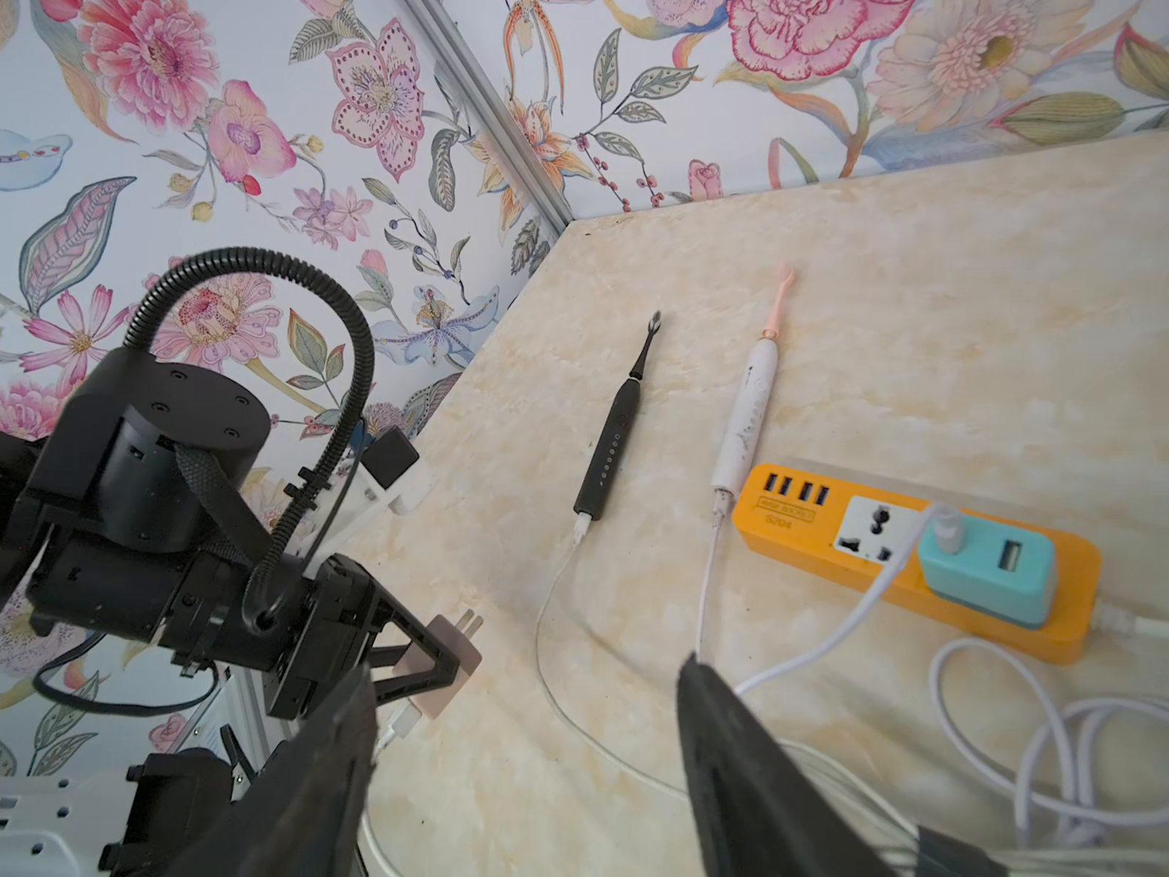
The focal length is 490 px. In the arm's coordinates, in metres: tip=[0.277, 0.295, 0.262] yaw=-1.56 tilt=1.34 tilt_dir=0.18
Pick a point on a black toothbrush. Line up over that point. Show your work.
Black toothbrush: pixel (600, 476)
Spot straight below the gripper: (832, 873)
Gap right in the picture ≈ -0.079 m
Gap up in the picture ≈ 0.246 m
Picture right, in the arm's axes = (cos(yaw), sin(yaw)) = (cos(-1.56), sin(-1.56)) = (0.011, -1.000)
Picture up, in the arm's axes = (-sin(yaw), cos(yaw)) = (1.000, 0.011)
Move = gap right × picture right + gap up × picture up = -0.079 × (0.011, -1.000) + 0.246 × (1.000, 0.011) = (0.245, 0.082) m
Target = tip + move = (0.277, 0.295) + (0.245, 0.082) = (0.522, 0.377) m
Length of the move = √(0.245² + 0.082²) = 0.258 m
Lined up to begin with (within 0.02 m)? 0.258 ≥ 0.02, so no
